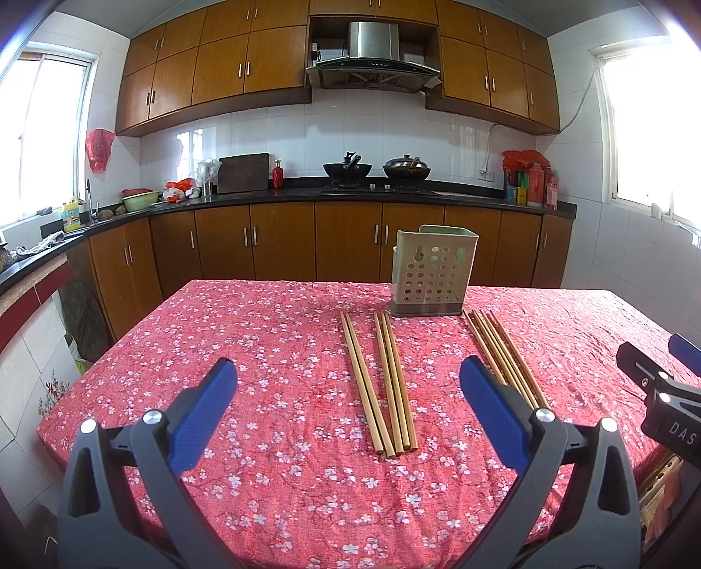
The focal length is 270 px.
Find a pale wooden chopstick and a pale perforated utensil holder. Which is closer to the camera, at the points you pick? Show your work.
Pale wooden chopstick: pixel (385, 437), depth ≈ 21.6 cm
Pale perforated utensil holder: pixel (432, 267), depth ≈ 41.0 cm
Compare the depths: 21.6 < 41.0
Answer: pale wooden chopstick
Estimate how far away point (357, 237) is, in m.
1.520
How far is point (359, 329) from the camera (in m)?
0.404
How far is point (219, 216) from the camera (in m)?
1.427
